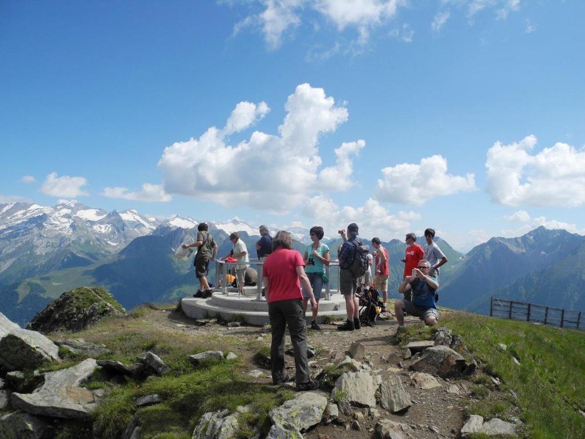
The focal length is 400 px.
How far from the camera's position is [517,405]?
6516mm

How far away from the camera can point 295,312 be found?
6703 millimetres

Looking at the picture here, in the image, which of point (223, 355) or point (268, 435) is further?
point (223, 355)

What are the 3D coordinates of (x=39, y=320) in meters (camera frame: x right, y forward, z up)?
(-10.71, 16.94, -4.27)

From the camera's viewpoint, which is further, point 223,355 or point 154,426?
point 223,355

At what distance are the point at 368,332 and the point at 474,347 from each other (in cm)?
301

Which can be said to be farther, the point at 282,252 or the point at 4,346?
the point at 4,346

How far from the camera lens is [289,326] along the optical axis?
22.3 feet

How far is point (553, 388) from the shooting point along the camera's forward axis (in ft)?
30.8

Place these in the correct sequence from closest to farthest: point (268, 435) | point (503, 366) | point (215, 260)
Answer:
point (268, 435) → point (503, 366) → point (215, 260)

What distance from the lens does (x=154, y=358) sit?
833 centimetres

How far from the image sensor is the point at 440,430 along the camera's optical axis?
5.87 meters

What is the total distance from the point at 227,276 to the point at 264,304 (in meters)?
3.23

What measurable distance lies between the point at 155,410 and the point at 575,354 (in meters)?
16.2

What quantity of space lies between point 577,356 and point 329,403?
13904 millimetres

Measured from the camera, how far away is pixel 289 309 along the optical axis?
6703mm

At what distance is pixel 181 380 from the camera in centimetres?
758

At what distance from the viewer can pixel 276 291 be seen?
6.77m

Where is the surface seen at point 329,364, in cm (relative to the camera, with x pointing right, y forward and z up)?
(73, 779, -282)

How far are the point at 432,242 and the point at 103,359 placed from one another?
30.1 feet

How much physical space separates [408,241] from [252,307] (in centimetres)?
543

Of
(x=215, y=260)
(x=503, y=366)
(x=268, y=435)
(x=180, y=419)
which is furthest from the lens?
(x=215, y=260)

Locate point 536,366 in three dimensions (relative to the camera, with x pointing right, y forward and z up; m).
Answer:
(6.09, 9.97, -3.65)
